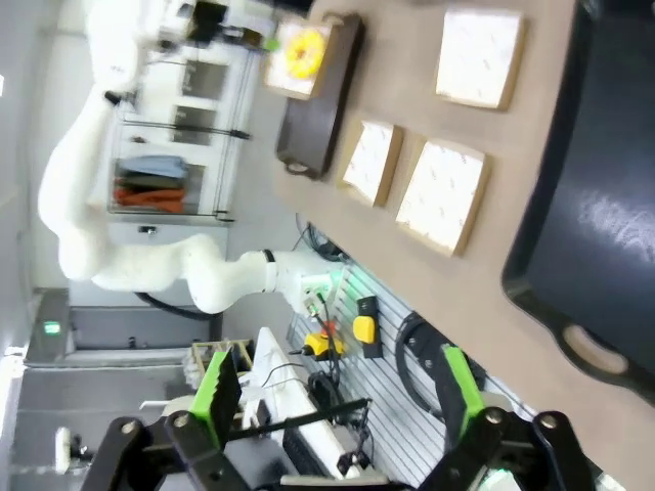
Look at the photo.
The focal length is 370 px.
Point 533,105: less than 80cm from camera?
Yep.
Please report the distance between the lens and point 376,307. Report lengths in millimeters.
Around 873mm.
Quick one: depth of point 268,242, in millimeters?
Looks like 3321mm.
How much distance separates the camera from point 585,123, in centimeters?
32.3cm, roughly.
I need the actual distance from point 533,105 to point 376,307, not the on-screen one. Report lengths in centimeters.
Straight line: 59.7cm.
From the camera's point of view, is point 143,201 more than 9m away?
Nope.
